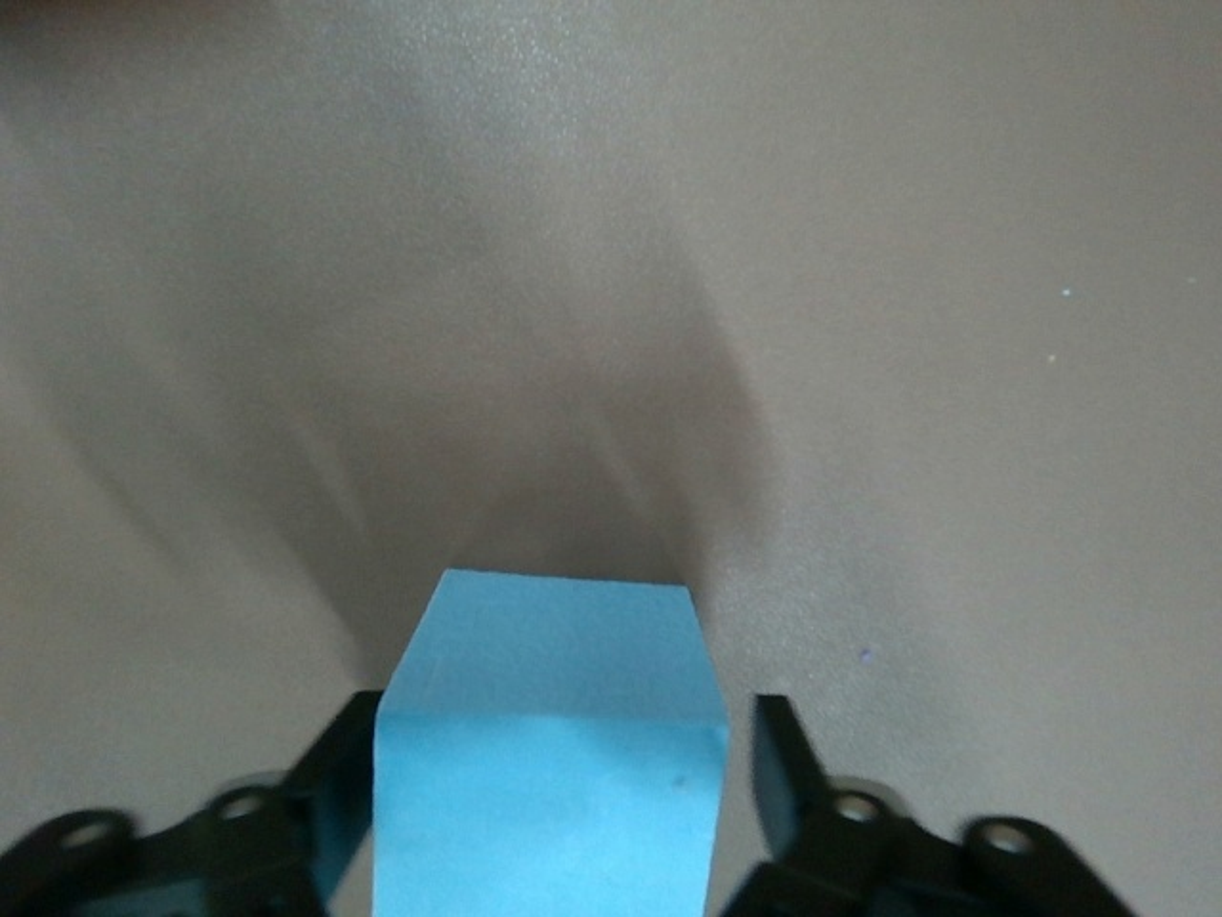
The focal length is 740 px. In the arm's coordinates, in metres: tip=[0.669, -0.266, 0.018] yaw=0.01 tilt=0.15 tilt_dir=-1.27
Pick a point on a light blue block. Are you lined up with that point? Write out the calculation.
Light blue block: pixel (554, 736)
Spot straight below the gripper: (570, 746)
Gap right in the picture ≈ -0.001 m
Gap up in the picture ≈ 0.026 m
Picture right, in the arm's axes = (cos(yaw), sin(yaw)) = (cos(0.01), sin(0.01)) = (1.000, 0.010)
Picture up, in the arm's axes = (-sin(yaw), cos(yaw)) = (-0.010, 1.000)
Move = gap right × picture right + gap up × picture up = -0.001 × (1.000, 0.010) + 0.026 × (-0.010, 1.000) = (-0.001, 0.026) m
Goal = tip + move = (0.669, -0.266) + (-0.001, 0.026) = (0.668, -0.240) m
Length of the move = √((-0.001)² + 0.026²) = 0.026 m
Lined up (within 0.02 m)? 0.026 ≥ 0.02, so no
